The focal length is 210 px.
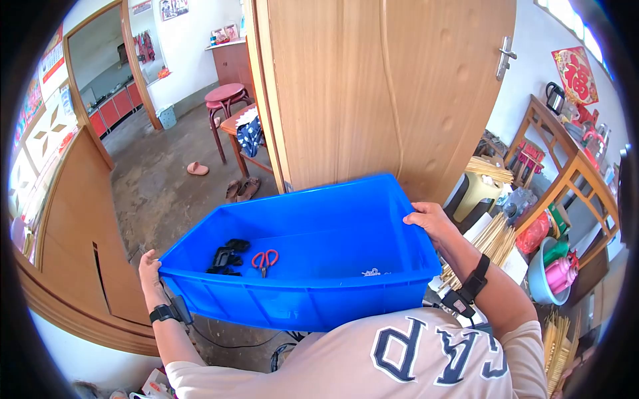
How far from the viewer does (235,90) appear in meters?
1.084

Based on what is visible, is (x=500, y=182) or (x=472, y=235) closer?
(x=472, y=235)

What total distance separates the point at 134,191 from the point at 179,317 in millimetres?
1523

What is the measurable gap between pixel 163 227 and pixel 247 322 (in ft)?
3.309

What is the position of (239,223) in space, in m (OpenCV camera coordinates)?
(-0.299, 0.096, 0.707)

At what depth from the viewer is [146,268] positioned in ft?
1.048

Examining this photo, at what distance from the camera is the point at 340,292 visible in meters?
0.287

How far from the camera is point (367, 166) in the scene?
64.8 centimetres

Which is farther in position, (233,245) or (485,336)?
(233,245)

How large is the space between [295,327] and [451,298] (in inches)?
12.25

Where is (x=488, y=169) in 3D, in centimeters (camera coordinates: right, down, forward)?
(90.6, -14.8, 82.3)

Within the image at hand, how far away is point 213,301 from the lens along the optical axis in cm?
37.9

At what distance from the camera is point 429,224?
0.326 meters

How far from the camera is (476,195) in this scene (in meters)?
0.884

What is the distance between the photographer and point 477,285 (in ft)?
0.780

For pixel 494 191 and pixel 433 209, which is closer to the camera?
pixel 433 209

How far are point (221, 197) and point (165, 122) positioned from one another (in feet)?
5.091

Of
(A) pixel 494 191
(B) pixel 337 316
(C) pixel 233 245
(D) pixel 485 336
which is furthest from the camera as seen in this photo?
(A) pixel 494 191

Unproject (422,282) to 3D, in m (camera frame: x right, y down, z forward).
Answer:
(0.150, 0.127, 0.258)

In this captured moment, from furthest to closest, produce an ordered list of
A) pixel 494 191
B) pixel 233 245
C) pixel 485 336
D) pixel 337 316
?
pixel 494 191, pixel 233 245, pixel 337 316, pixel 485 336

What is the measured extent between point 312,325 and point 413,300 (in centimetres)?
19.7

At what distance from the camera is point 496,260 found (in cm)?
58.1

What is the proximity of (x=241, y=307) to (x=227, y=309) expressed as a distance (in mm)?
60
